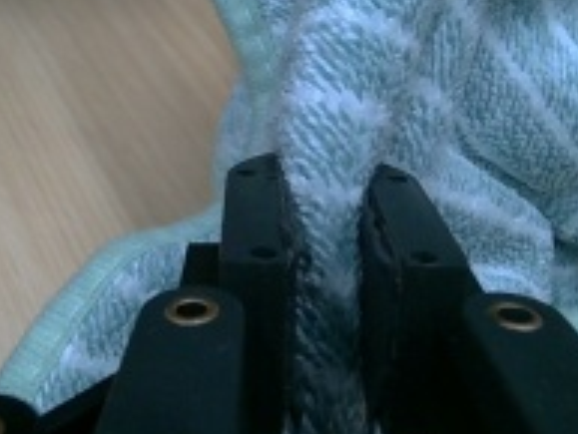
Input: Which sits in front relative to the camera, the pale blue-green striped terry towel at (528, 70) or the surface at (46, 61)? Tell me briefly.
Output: Going with the pale blue-green striped terry towel at (528, 70).
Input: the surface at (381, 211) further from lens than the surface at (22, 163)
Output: no
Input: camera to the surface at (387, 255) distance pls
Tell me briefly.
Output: 0.082 m, roughly.
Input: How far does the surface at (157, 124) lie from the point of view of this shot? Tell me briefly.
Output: Depth: 0.183 m.
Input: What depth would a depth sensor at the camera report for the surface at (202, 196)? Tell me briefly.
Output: The camera is 0.169 m from the surface at (202, 196).
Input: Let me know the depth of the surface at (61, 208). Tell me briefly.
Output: Maybe 0.165 m.
